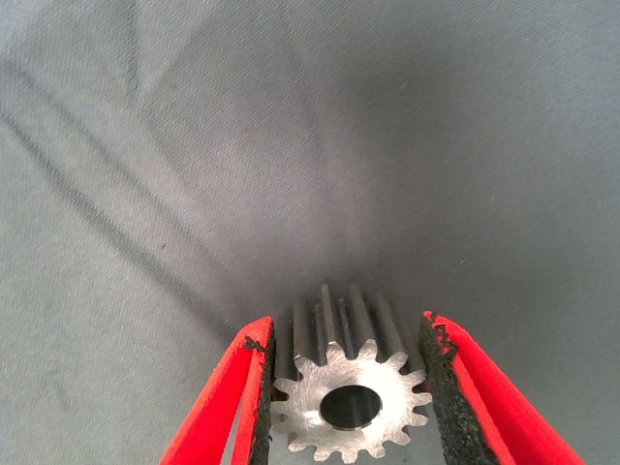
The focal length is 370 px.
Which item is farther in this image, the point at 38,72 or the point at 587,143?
the point at 587,143

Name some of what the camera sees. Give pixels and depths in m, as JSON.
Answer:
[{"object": "smaller gear", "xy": [344, 388], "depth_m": 0.087}]

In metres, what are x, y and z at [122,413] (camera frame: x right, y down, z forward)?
(-0.060, 0.058, 0.114)

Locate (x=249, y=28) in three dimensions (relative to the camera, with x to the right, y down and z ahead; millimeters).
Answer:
(-16, -48, 90)

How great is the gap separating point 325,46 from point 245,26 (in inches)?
0.79

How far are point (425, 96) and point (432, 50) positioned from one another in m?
0.011

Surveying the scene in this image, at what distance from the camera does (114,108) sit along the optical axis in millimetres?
91

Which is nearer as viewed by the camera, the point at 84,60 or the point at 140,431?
the point at 84,60

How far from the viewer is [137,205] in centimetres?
9.9

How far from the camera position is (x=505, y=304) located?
12.1 centimetres

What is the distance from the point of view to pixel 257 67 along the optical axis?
0.093 meters

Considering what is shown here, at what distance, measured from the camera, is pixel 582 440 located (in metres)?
0.141

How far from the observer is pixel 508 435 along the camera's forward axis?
61 mm

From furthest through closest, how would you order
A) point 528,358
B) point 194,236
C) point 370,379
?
point 528,358, point 194,236, point 370,379

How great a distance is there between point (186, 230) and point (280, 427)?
2.20 inches

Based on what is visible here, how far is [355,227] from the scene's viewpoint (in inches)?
4.25

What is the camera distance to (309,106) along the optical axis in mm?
97

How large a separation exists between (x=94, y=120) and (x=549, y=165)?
12.6 centimetres
